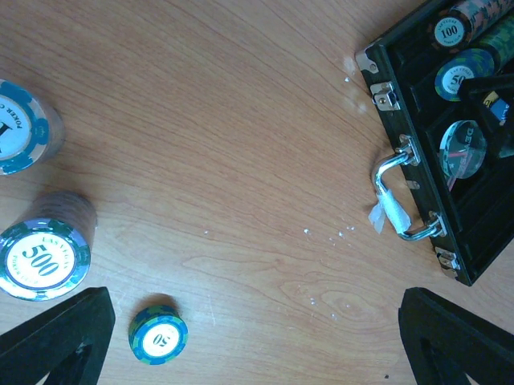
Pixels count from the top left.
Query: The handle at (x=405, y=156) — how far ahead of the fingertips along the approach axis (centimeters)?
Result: Estimated 20.6 centimeters.
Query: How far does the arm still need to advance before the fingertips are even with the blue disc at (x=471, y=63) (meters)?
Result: 0.244 meters.
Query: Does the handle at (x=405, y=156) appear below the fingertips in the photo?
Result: No.
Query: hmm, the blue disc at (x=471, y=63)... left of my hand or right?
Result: It's right for the blue disc at (x=471, y=63).
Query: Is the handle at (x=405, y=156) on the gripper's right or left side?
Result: That's right.
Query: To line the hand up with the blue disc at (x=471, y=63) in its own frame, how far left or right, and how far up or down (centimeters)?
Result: Move 20.1 centimeters to the right and 6.0 centimeters up.
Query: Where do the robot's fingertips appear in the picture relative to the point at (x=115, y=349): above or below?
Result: In the picture, the robot's fingertips are above the point at (x=115, y=349).
